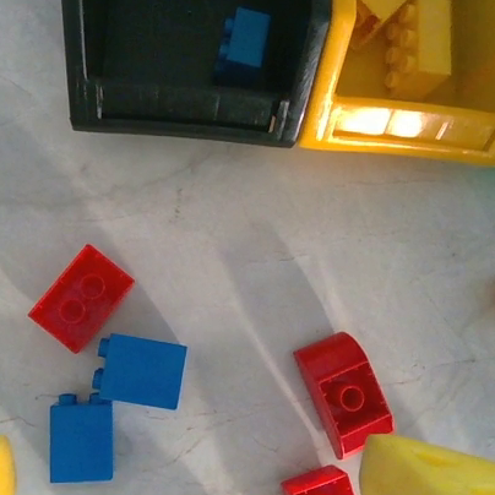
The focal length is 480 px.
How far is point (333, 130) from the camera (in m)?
0.253
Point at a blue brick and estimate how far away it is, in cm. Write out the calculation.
Location: (246, 39)
Opposite edges: (221, 43), (264, 52)
Size in pixels = √((264 − 221)² + (52 − 43)²) = 44 px
True size ≈ 2.5 cm
Distance = focal length × true size ÷ size in pixels = 480 × 2.5 ÷ 44 = 27.3 cm
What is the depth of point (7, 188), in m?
0.271
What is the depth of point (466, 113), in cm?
25.1
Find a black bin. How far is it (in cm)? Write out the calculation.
Location: (167, 107)
Opposite edges: (66, 66), (317, 66)
Size in pixels = 317 − 66 = 251 px
True size ≈ 12.0 cm
Distance = focal length × true size ÷ size in pixels = 480 × 12.0 ÷ 251 = 22.9 cm
